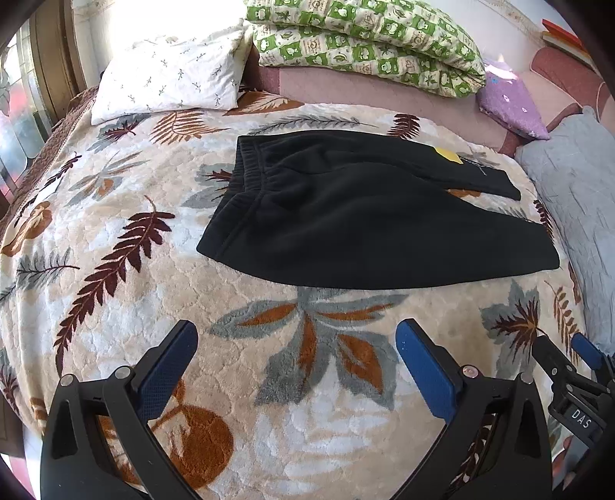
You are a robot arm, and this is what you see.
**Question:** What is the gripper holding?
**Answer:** The gripper isn't holding anything.

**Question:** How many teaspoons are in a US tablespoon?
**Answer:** Three teaspoons

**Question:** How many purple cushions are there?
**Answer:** One

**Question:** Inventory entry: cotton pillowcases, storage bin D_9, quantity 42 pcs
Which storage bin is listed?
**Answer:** The storage bin listed is D_9.

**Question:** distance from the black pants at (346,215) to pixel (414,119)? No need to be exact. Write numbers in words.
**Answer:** thirty-nine centimetres

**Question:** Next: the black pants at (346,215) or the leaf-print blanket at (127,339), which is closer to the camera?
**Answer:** the leaf-print blanket

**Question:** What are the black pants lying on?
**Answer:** Blanket

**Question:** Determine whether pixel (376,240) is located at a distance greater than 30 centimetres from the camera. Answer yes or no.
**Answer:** no

